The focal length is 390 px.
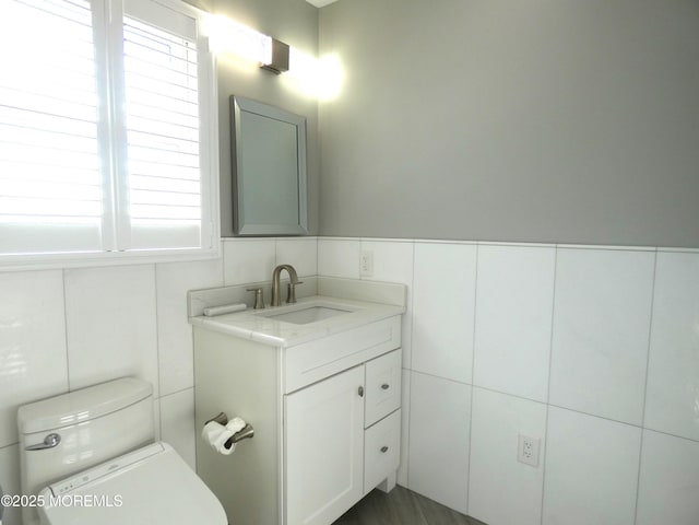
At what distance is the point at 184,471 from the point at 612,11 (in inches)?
79.0

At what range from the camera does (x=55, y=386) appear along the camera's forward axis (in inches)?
48.8

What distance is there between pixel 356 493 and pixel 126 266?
1.25 metres

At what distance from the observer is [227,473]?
1.49 m

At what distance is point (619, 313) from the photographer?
134cm

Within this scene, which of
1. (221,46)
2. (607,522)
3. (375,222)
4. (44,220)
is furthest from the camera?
(375,222)

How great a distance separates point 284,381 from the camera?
1.26m

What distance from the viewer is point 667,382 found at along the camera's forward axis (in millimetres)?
1271

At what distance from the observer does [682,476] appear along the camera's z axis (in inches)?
49.4

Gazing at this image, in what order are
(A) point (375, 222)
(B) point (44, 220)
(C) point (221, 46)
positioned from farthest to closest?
(A) point (375, 222)
(C) point (221, 46)
(B) point (44, 220)

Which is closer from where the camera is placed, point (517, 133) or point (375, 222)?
point (517, 133)

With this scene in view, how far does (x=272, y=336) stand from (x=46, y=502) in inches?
27.5

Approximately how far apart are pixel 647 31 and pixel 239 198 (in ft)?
5.13

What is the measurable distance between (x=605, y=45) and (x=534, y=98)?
0.83 ft

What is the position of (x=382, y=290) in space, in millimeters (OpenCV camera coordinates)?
(161, 134, 1898)

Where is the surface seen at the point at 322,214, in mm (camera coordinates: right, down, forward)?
(-146, -259, 2146)

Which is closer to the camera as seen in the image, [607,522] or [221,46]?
[607,522]

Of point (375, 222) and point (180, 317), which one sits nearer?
point (180, 317)

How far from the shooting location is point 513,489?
1.57m

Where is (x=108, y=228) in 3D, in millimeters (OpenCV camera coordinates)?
(-800, -114, 1309)

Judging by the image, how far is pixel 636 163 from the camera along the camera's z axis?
1.29m

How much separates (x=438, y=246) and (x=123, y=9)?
1437 millimetres

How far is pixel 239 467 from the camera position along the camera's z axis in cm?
144
